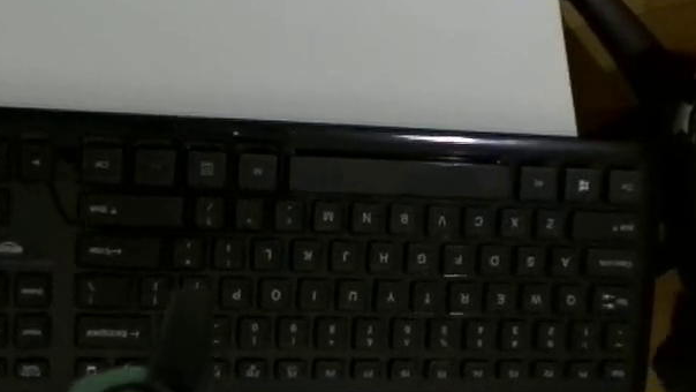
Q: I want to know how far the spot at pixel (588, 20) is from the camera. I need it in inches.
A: 45.0 inches
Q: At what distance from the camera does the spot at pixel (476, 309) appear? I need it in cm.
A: 42.6 centimetres
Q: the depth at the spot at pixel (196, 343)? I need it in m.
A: 0.135 metres
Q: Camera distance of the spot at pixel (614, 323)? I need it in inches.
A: 17.5 inches
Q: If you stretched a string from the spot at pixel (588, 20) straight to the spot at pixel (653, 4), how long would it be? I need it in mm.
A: 171 millimetres
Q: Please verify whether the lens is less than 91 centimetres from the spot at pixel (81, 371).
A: Yes
